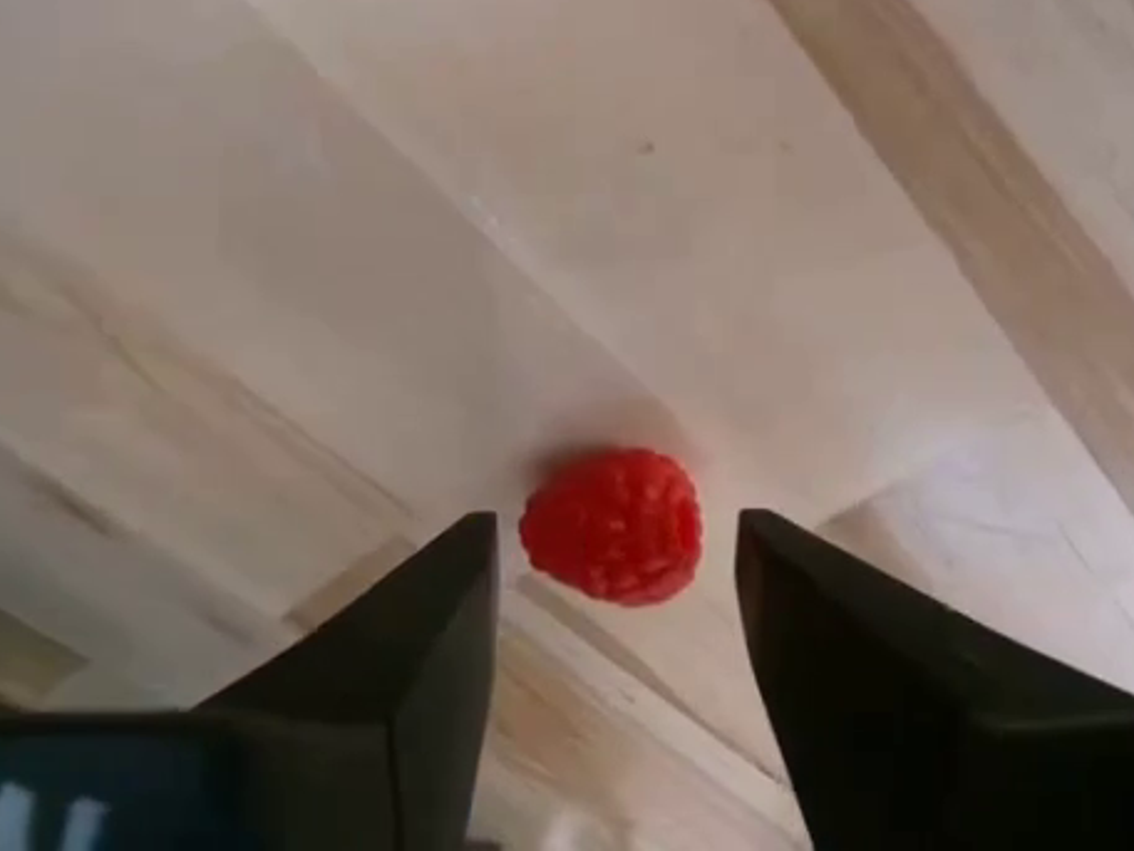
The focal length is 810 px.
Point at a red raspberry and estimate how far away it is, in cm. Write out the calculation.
Location: (614, 527)
Opposite edges: (519, 527), (700, 527)
Span in the image = 700 - 519 = 181 px
Real span ≈ 2.8 cm
Distance = focal length * real span / span in the image = 810 * 2.8 / 181 = 12.5 cm
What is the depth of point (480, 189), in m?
0.103
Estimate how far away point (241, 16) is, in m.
0.092
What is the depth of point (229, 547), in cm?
14.6
